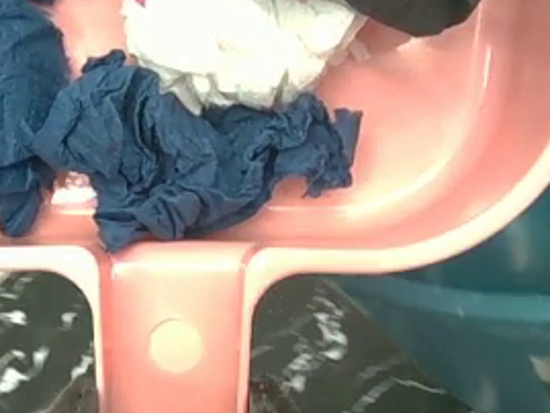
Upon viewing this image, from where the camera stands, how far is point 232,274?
0.134 metres

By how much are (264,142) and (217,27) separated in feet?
0.072

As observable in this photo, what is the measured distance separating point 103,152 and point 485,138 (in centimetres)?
7.4

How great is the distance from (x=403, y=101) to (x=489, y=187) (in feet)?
0.100

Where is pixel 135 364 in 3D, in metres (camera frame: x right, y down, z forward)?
(-0.023, 0.026, 0.131)

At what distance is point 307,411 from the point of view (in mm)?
474

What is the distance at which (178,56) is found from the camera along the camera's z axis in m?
0.143

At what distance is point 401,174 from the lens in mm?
167

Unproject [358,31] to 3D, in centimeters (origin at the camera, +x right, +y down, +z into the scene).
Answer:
(1.6, -3.4, 16.7)

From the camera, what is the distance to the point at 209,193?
0.145m

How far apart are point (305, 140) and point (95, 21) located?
0.048 meters

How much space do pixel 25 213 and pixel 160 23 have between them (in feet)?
0.139

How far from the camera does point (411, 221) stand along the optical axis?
0.510ft

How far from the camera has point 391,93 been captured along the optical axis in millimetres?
167

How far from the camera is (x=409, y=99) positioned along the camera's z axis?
16.7 cm

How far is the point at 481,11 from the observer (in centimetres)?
16.6

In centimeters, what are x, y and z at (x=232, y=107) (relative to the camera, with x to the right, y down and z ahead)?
(-0.8, -1.8, 15.1)
